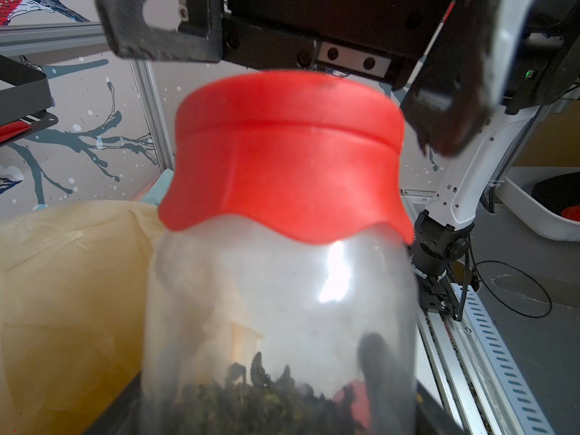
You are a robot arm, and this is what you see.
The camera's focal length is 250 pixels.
Question: Suppose the picture is rotated 270 degrees clockwise. Is the yellowish plastic bag liner seen at column 33, row 284 then in the top or bottom half?
Answer: Bottom

Question: Which edge should a side-to-side scan start from, left or right, if the jar seen at column 279, row 346 is meant to come after the yellowish plastic bag liner seen at column 33, row 284?
Answer: Left

Question: If the yellowish plastic bag liner seen at column 33, row 284 is ranked as more distant from the camera than the jar seen at column 279, row 346, is that ranking correct or wrong?
Answer: Correct

